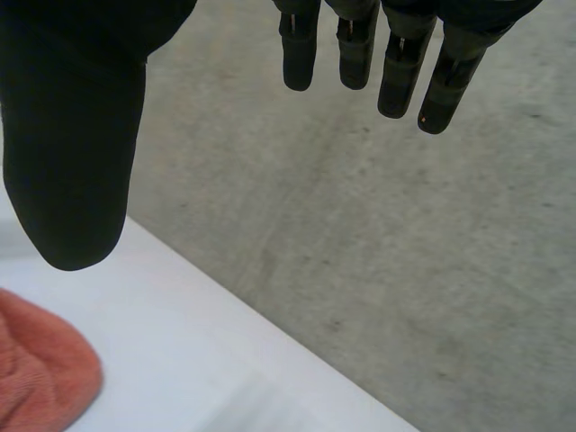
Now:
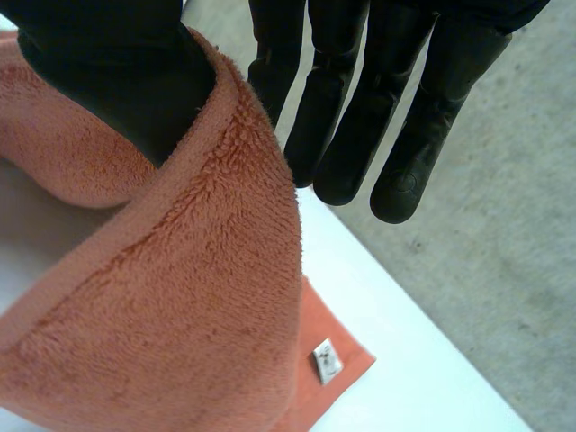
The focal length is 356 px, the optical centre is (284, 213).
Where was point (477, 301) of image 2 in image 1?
[399, 362]
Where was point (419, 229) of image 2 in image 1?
[334, 308]
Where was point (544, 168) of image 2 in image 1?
[415, 235]
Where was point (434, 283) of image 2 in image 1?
[359, 356]
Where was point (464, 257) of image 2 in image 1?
[377, 325]
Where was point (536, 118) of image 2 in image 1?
[397, 196]
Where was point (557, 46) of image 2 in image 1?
[394, 140]
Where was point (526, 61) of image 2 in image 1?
[376, 154]
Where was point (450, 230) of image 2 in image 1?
[359, 303]
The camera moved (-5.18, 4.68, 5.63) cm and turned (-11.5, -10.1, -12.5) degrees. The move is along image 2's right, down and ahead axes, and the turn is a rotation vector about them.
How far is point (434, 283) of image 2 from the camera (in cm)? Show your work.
In image 1: (359, 356)
Lens distortion: small
Without the rotation = (359, 356) rotated by (11.5, 10.1, 12.5) degrees = (395, 302)
Shift in x = 395 − 434 = -39 px
Pixels from centre = 395 − 284 = 111 px
Depth = (focal length × move right − pixels from centre × move ahead) / shift = (356 × (-5.18) − 111 × 5.63) / (-39) = (-1844.08 − 624.93) / (-39) = -2469.01 / (-39) = 63.3 cm
